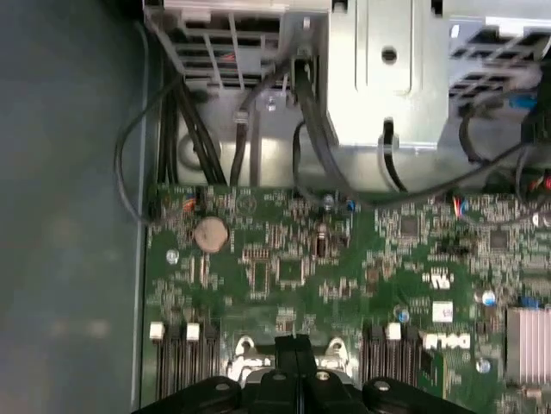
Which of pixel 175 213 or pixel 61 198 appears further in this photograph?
pixel 175 213

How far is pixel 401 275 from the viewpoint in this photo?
0.696 feet

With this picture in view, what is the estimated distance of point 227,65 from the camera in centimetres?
18.5

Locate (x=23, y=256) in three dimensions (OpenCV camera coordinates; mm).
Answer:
(-79, 14, 106)

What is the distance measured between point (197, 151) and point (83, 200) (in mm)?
90

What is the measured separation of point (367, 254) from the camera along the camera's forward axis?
21.2 cm

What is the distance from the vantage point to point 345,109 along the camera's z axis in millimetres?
132

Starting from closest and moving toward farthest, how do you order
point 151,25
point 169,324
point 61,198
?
point 61,198, point 151,25, point 169,324

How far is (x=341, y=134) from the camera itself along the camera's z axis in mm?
131

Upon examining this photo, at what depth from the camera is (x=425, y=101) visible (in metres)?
0.13

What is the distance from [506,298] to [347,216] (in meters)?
0.11

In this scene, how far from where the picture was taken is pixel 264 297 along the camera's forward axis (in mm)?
209

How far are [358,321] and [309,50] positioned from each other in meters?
0.16

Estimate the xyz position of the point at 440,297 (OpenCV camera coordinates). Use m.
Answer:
(0.104, 0.055, 0.212)

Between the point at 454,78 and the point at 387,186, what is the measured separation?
2.88 inches

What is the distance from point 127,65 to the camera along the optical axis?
179 mm

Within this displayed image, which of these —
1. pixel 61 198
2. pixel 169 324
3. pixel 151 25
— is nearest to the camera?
pixel 61 198

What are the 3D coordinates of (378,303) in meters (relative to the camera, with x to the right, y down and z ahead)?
(0.065, 0.057, 0.211)

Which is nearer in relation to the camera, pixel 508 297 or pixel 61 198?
pixel 61 198

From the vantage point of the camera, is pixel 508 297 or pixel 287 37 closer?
pixel 287 37

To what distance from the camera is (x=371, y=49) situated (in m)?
0.13

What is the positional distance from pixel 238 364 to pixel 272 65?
0.567 ft

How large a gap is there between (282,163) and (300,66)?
7.9 cm
